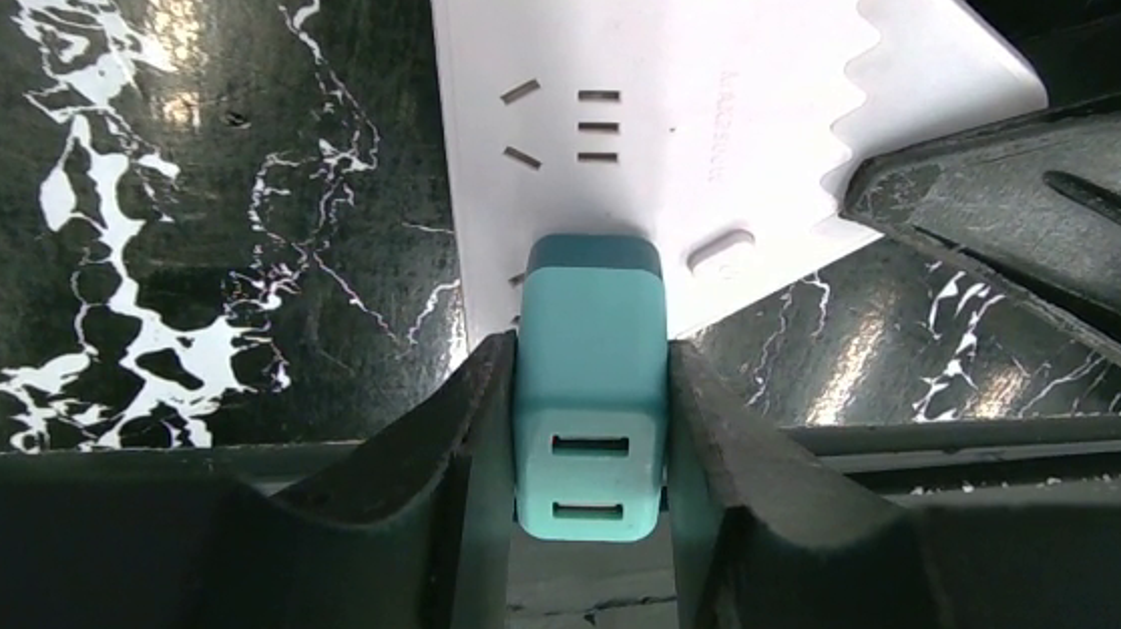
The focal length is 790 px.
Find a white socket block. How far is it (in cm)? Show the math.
Location: (682, 33)
Edge pixels: (439, 55), (963, 4)
Size in pixels = sqrt((963 - 439)**2 + (55 - 4)**2) = 526 px
Actual size ~ 9.2 cm
Depth = focal length * actual size / size in pixels = 790 * 9.2 / 526 = 13.8 cm
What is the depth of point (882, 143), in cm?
15.3
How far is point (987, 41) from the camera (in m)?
0.140
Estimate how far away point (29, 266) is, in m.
0.176
